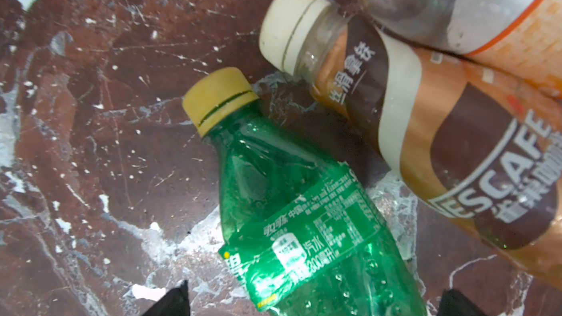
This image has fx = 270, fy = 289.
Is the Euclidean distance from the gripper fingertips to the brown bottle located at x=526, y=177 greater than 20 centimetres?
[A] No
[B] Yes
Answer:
[A] No
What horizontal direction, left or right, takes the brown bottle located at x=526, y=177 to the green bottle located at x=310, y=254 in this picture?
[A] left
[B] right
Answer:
[A] left
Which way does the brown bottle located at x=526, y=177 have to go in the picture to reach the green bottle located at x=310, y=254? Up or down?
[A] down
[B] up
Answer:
[A] down
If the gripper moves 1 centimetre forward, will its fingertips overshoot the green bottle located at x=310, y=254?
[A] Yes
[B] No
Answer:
[B] No
